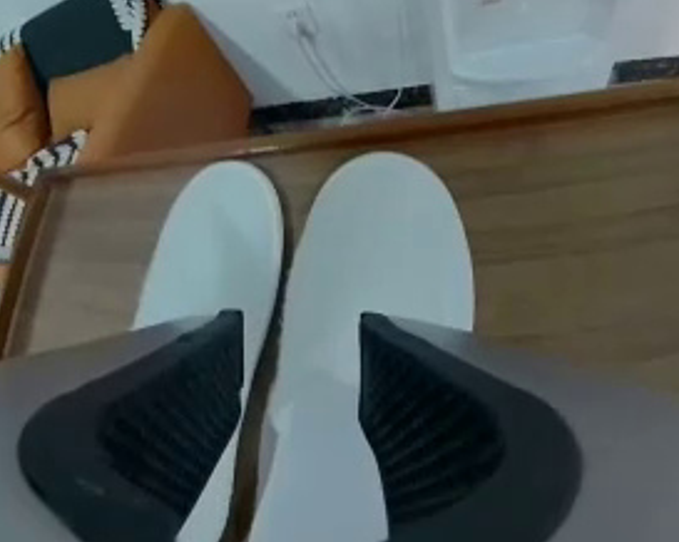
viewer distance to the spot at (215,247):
26 centimetres
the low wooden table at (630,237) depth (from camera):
19 centimetres
